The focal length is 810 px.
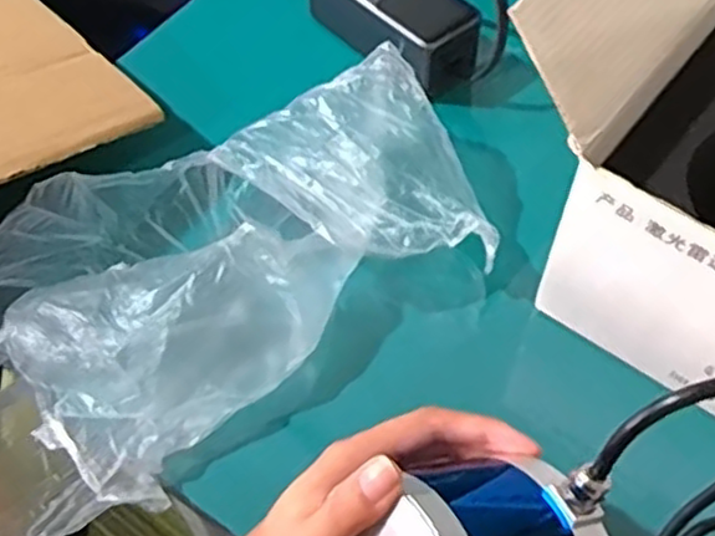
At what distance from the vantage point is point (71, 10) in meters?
1.293

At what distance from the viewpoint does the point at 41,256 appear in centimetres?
43.2

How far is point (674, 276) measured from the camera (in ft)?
1.251

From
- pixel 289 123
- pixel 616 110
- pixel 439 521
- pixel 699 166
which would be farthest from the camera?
pixel 289 123

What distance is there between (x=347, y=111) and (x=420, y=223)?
82mm

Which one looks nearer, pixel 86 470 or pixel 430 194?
pixel 86 470

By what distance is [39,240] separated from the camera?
16.55 inches

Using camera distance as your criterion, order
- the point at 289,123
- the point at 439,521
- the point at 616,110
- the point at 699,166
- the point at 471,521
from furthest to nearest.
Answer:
1. the point at 289,123
2. the point at 699,166
3. the point at 616,110
4. the point at 471,521
5. the point at 439,521

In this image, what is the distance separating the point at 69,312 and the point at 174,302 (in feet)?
0.187

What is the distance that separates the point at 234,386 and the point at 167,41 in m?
0.323

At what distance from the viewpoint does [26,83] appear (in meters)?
0.498

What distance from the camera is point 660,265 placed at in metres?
0.382

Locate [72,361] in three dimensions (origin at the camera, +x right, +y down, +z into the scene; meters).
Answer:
(-0.142, 0.046, 0.401)

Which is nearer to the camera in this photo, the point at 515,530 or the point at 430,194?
the point at 515,530

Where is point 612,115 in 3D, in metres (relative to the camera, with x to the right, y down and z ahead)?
(0.119, -0.071, 0.382)

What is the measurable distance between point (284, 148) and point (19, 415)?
20.8cm

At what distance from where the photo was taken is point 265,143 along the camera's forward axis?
488 millimetres

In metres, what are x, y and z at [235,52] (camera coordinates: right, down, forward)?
(-0.101, -0.177, 0.670)

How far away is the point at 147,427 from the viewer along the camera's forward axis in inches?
16.23

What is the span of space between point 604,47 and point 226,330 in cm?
24.1

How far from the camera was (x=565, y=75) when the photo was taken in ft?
1.218

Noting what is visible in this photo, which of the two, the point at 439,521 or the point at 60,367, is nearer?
the point at 439,521
